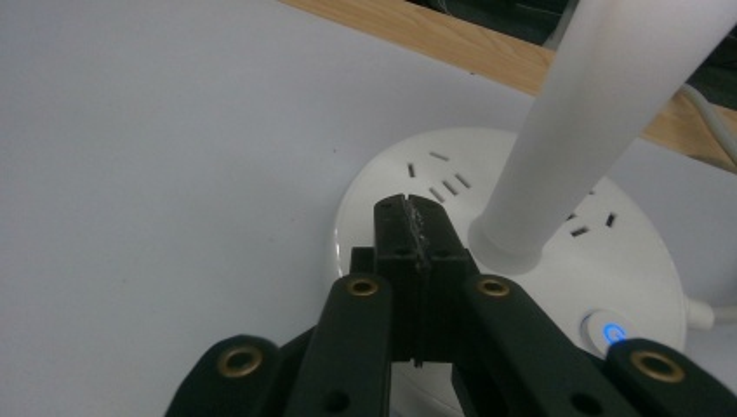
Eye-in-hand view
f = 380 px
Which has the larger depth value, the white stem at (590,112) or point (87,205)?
Point (87,205).

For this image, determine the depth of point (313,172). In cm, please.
That's 18.1 centimetres.

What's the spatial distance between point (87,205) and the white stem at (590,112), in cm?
approx 18.9 centimetres

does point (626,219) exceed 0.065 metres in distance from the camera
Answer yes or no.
Yes

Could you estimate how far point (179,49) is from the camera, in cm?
23.4 centimetres or so.

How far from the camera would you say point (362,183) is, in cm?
The camera is 14.0 centimetres from point (362,183).

